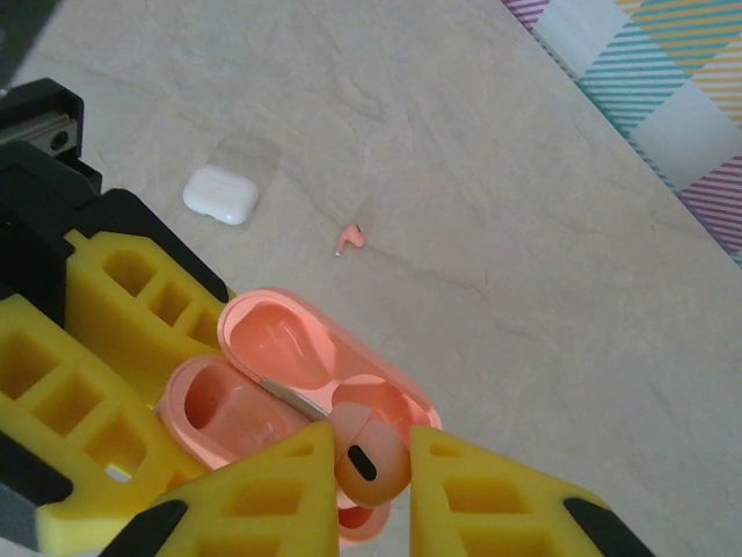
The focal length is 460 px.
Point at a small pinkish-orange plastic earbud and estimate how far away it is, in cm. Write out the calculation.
Position in the image: (372, 455)
Opposite edges: (365, 407), (377, 506)
Size in pixels = √((377 - 365)² + (506 - 407)²) = 100 px
Physical size ≈ 1.8 cm
Depth = focal length × physical size / size in pixels = 460 × 1.8 / 100 = 8.3 cm
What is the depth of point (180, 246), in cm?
11.6
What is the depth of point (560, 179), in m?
0.478
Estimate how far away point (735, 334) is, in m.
0.451
